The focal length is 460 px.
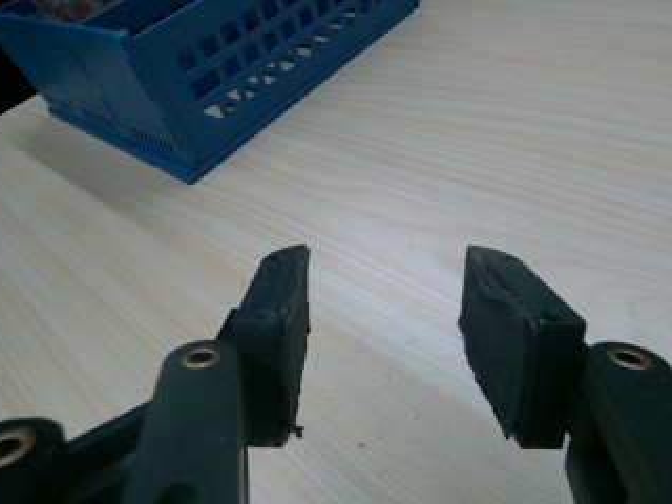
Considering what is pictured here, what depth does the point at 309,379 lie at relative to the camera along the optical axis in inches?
7.16

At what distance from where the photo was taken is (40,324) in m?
0.24

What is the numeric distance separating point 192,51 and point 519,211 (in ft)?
0.69

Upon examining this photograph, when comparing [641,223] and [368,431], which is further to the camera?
[641,223]

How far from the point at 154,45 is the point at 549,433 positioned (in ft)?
0.86

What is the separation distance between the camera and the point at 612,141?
231 mm

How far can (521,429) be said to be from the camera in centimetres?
7.5

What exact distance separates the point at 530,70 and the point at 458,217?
0.459ft

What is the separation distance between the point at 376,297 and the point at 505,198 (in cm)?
8.2

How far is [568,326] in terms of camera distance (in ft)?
0.22

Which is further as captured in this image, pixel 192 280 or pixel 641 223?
pixel 192 280

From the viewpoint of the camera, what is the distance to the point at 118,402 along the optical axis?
0.645 feet

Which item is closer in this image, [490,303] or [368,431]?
[490,303]

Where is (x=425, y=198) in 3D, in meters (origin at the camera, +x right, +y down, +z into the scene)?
(0.046, -0.028, 0.236)

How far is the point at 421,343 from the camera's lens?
0.18 meters

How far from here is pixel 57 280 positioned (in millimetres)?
262

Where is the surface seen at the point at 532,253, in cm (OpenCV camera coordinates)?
(8.5, 0.0, 19.6)

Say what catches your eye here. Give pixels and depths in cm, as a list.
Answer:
- rack [206, 72]: 27.7 cm
